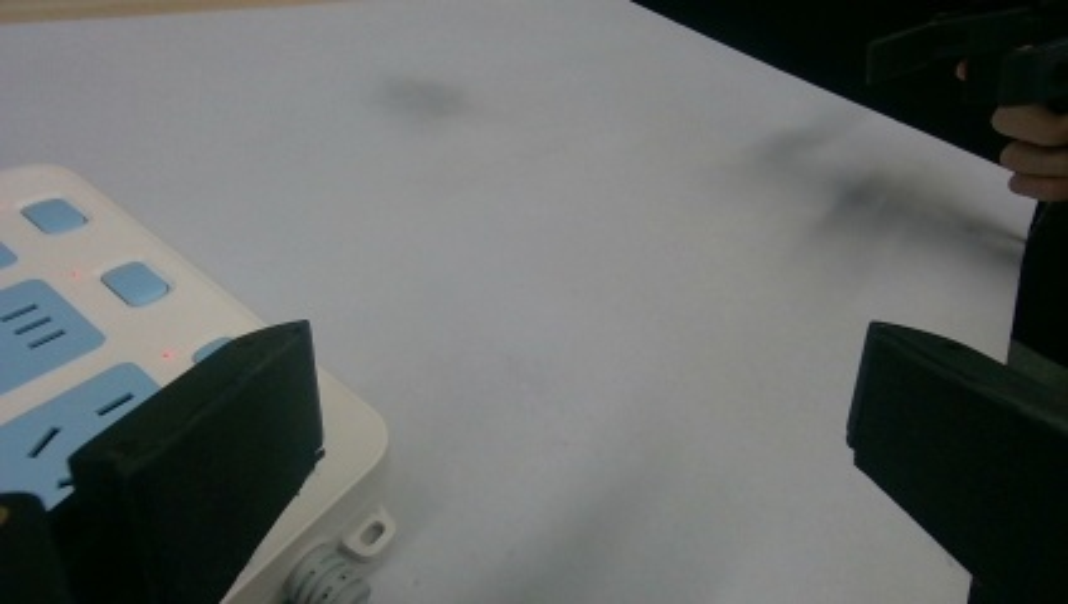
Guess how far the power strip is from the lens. 0.152 meters.
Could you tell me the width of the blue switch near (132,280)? 0.012 meters.
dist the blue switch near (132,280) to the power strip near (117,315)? 0.015 meters.
